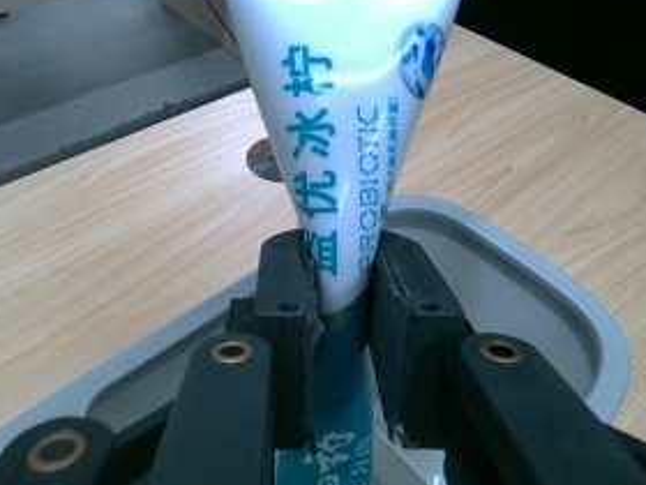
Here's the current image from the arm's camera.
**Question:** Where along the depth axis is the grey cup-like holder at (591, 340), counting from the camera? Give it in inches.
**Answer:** 4.8 inches

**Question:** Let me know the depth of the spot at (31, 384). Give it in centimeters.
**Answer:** 21.6 centimeters

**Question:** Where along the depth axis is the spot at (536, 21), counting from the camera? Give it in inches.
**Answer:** 46.2 inches

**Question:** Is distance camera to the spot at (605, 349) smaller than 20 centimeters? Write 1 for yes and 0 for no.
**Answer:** 1

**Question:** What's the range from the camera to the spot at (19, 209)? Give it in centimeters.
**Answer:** 28.6 centimeters

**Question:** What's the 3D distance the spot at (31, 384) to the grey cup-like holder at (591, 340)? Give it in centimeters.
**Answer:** 22.0 centimeters

